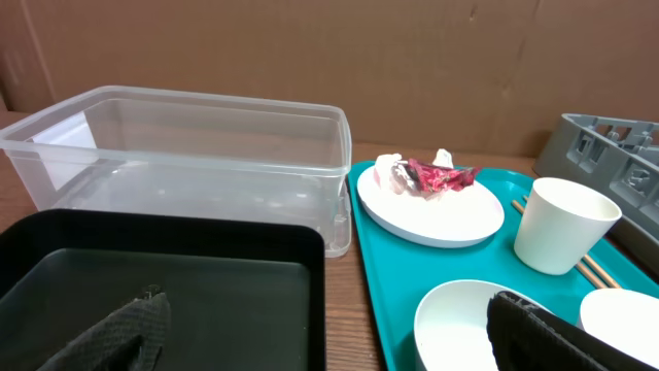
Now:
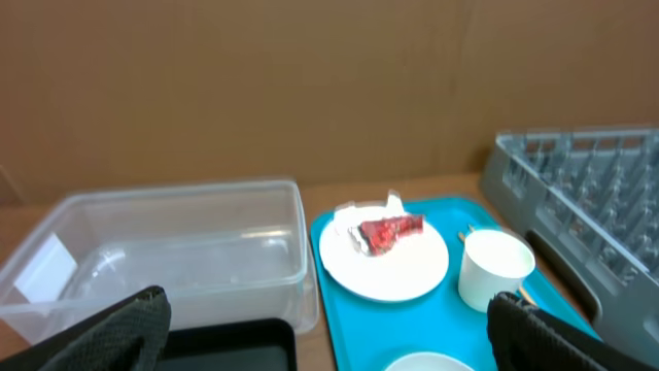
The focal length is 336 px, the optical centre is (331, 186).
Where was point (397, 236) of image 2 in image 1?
[446, 185]
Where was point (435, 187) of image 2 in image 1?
[484, 162]
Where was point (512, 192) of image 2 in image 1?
[578, 167]
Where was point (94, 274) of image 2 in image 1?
[114, 172]
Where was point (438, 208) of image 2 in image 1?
[488, 178]
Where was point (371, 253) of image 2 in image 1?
[417, 189]
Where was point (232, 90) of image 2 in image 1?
[287, 20]
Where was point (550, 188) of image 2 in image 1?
[633, 155]
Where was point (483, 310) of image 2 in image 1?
[545, 271]
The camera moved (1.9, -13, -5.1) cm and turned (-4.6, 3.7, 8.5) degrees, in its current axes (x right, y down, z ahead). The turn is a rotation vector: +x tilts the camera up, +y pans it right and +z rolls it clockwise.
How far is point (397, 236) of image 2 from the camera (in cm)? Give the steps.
Match in image 1: (446, 185)
Lens distortion: small
Corrected for the turn = (446, 185) rotated by (4.6, -3.7, -8.5) degrees = (420, 143)
Disparity in y = 143 - 236 = -93 px
Pixels from centre = 143 - 186 = -43 px
Depth = (focal length * move down - pixels from centre * move ahead) / disparity = (336 * (-13) - (-43) * (-5.1)) / (-93) = (-4368 - 219.3) / (-93) = -4587.3 / (-93) = 49.3 cm
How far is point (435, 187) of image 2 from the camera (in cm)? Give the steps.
Match in image 1: (484, 162)
Lens distortion: small
Corrected for the turn = (484, 162) rotated by (4.6, -3.7, -8.5) degrees = (453, 115)
Disparity in y = 115 - 187 = -72 px
Pixels from centre = 115 - 186 = -71 px
Depth = (focal length * move down - pixels from centre * move ahead) / disparity = (336 * (-13) - (-71) * (-5.1)) / (-72) = (-4368 - 362.1) / (-72) = -4730.1 / (-72) = 65.7 cm
